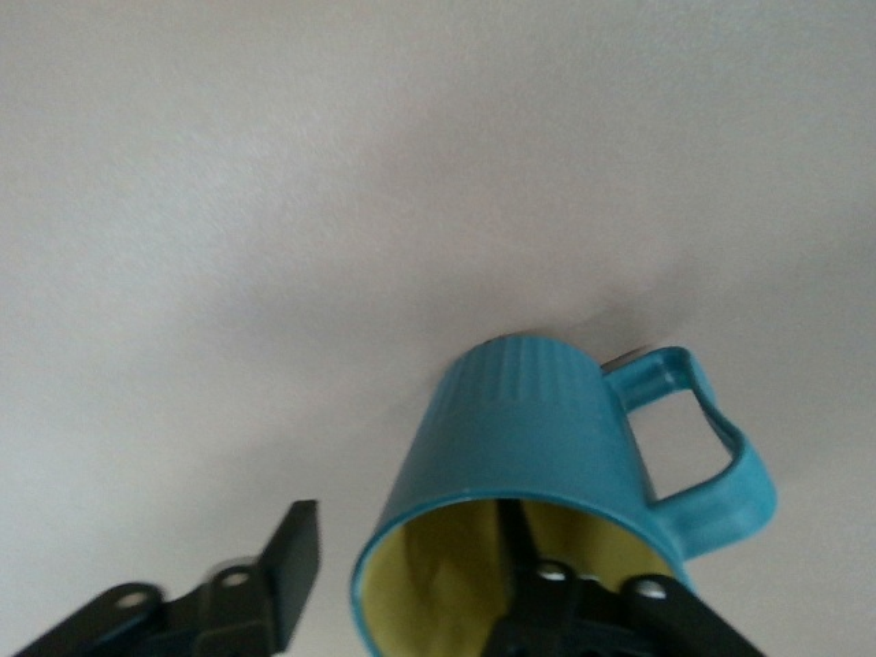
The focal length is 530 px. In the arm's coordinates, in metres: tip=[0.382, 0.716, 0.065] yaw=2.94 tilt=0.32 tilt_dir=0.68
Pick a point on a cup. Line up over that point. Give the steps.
Cup: at (520, 426)
Where the gripper would land: (406, 523)
Offset right in the image ~ 0.033 m
Offset up in the image ~ 0.036 m
Image right, in the arm's axes = (cos(yaw), sin(yaw)) = (cos(2.94), sin(2.94)) = (-0.980, 0.200)
Image up, in the arm's axes = (-sin(yaw), cos(yaw)) = (-0.200, -0.980)
Move = offset right * image right + offset up * image up = 0.033 * (-0.980, 0.200) + 0.036 * (-0.200, -0.980) = (-0.040, -0.029) m
Target = tip + move = (0.382, 0.716) + (-0.040, -0.029) = (0.342, 0.687) m
Distance to move = sqrt((-0.040)**2 + (-0.029)**2) = 0.049 m
Lined up before moving (within 0.02 m)? 0.049 >= 0.02, so no
